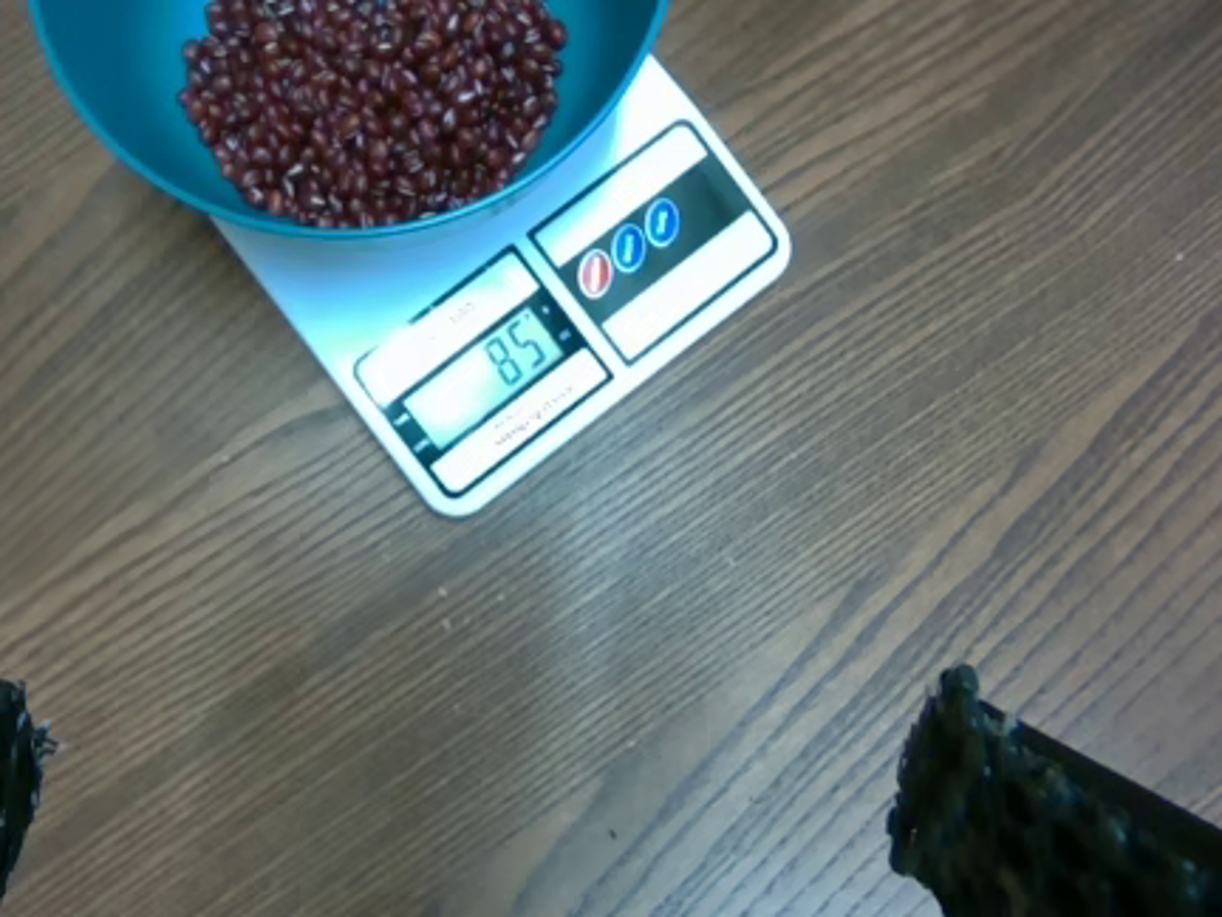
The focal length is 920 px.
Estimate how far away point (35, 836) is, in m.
0.301
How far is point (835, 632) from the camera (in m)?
0.310
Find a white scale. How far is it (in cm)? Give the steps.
Location: (490, 324)
Endpoints: (334, 377), (693, 105)
Span in pixels = sqrt((693 - 334)^2 + (377 - 105)^2) = 450 px
Physical span: about 15.1 cm
Distance from the camera = focal length * physical span / span in pixels = 920 * 15.1 / 450 = 30.9 cm
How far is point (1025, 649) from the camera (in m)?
0.309
